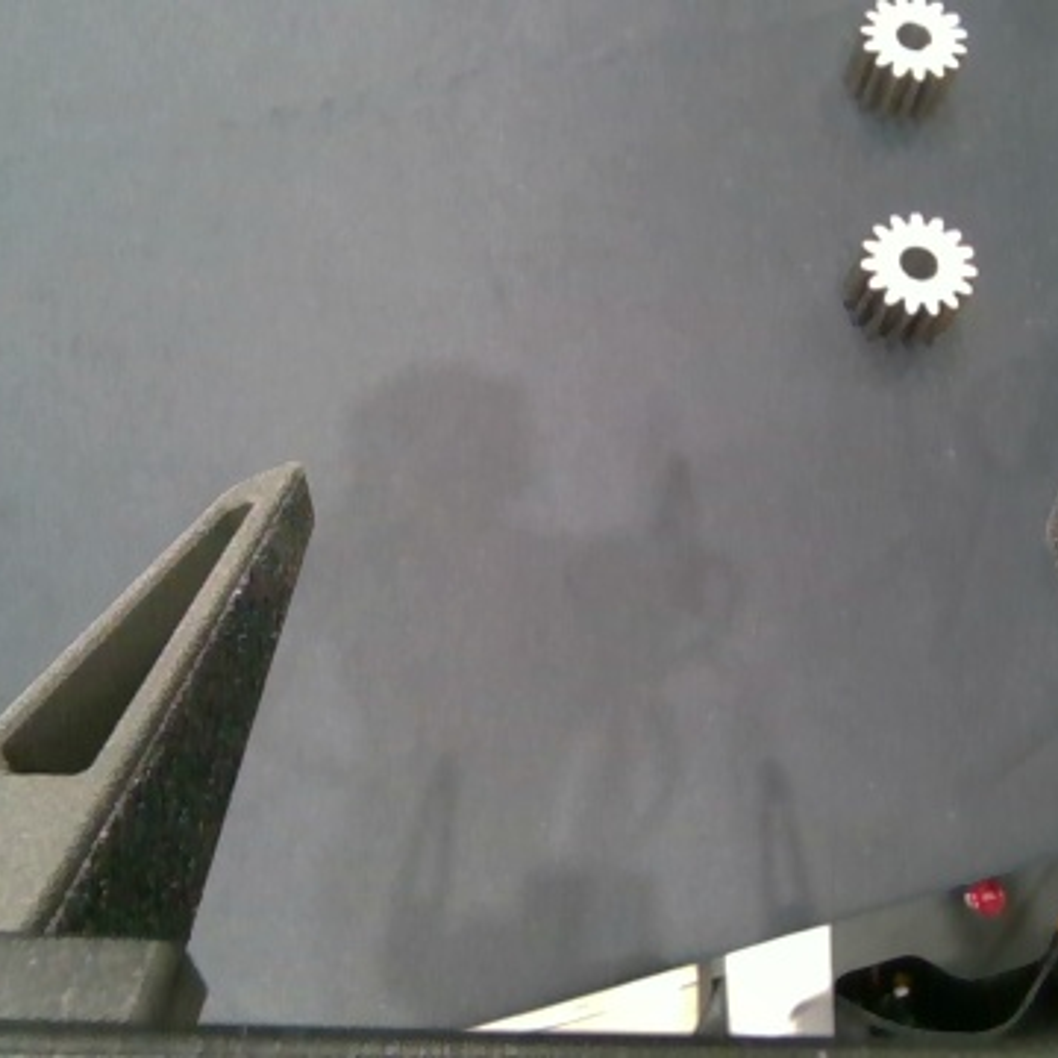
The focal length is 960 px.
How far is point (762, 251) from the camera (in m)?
0.37
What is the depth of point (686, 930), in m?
0.30
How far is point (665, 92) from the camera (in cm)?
39.2
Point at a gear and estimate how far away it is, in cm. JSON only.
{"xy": [912, 277], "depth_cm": 35.9}
